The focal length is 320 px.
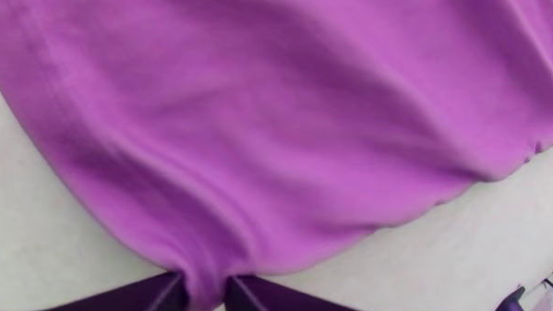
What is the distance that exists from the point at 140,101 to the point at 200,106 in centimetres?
1.6

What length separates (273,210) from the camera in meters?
0.10

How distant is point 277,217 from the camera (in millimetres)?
102

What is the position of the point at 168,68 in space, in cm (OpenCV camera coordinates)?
(-2.7, -2.3, 7.8)

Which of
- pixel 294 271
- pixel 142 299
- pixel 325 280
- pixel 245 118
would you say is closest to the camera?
pixel 142 299

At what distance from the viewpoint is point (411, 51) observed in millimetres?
98

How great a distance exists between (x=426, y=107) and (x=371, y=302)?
11.0 cm

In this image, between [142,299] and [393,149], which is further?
[393,149]

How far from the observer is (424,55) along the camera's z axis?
0.10 metres

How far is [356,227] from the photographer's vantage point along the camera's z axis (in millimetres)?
110

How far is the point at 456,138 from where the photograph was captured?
0.11 metres

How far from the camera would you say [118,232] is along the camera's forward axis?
89 mm

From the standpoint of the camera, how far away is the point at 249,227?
0.10 metres

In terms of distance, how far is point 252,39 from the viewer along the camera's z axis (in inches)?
3.22

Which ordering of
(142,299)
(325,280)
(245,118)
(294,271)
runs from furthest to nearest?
(325,280)
(294,271)
(245,118)
(142,299)

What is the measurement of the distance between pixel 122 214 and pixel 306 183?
58 millimetres

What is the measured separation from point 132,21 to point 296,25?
0.140 feet

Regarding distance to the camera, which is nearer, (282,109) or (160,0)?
(160,0)

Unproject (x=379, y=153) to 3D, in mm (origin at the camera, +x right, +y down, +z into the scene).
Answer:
(36, -1, 106)

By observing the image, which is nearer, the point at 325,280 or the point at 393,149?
the point at 393,149

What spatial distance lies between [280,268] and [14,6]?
0.387 feet

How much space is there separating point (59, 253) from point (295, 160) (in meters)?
0.09

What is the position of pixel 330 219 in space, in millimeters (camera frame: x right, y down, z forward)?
(18, 21, 105)
